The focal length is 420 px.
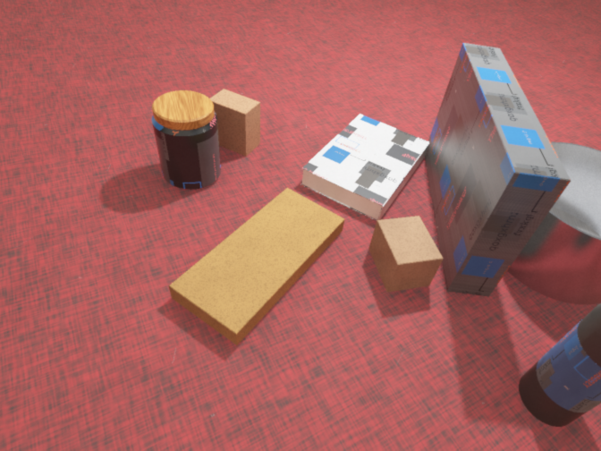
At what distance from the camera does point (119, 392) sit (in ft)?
1.34

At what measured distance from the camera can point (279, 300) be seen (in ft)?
1.61

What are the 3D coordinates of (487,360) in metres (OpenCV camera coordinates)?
(0.211, 0.151, 0.456)

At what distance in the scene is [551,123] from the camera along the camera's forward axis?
0.83m

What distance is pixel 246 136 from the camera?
64.8 centimetres

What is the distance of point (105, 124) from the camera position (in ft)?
2.30

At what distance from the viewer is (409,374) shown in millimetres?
439

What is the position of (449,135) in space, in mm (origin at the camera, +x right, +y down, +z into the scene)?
(216, -130, 590)

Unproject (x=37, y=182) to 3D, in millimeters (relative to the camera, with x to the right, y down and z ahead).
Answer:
(-361, -60, 597)

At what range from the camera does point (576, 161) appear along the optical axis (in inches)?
23.02

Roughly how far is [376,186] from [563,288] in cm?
27.6

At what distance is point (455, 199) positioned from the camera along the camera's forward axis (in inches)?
20.82

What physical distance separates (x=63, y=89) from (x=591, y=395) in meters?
0.88

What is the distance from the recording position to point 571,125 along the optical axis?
2.745 feet

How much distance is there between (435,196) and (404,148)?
0.338ft

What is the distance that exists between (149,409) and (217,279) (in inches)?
5.63
